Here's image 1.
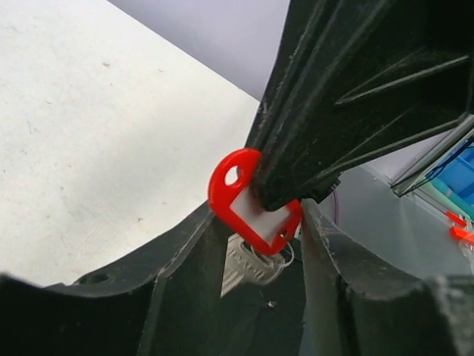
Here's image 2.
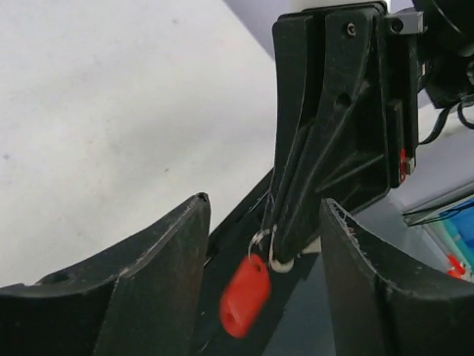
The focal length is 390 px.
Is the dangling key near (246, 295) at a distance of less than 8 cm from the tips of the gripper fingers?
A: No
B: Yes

B

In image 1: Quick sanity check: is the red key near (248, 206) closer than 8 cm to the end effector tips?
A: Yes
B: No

A

